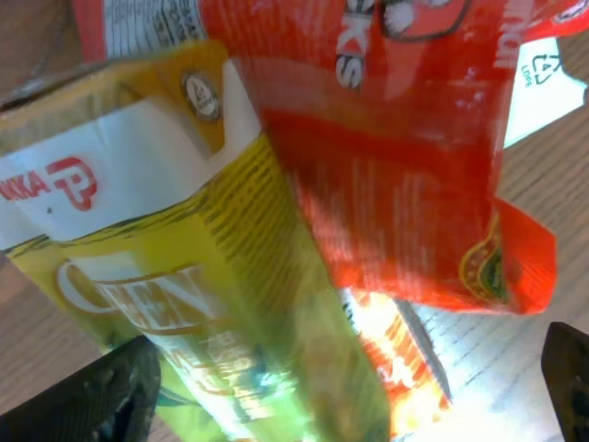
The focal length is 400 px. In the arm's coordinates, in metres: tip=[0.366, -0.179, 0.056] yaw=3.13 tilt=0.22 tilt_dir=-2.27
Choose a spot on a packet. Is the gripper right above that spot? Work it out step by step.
Packet: at (120, 184)
Going straight down, the gripper lands at: (319, 263)
Error right in the picture: about -0.041 m
Error up in the picture: about 0.046 m
Picture right, in the arm's axes = (cos(yaw), sin(yaw)) = (cos(3.13), sin(3.13)) = (-1.000, 0.012)
Picture up, in the arm's axes = (-sin(yaw), cos(yaw)) = (-0.012, -1.000)
Move = error right * picture right + error up * picture up = -0.041 * (-1.000, 0.012) + 0.046 * (-0.012, -1.000) = (0.040, -0.046) m
Goal = tip + move = (0.366, -0.179) + (0.040, -0.046) = (0.406, -0.225) m
Distance to move = sqrt(0.040^2 + (-0.046)^2) = 0.061 m
Lined up (within 0.02 m)? 0.061 >= 0.02, so no
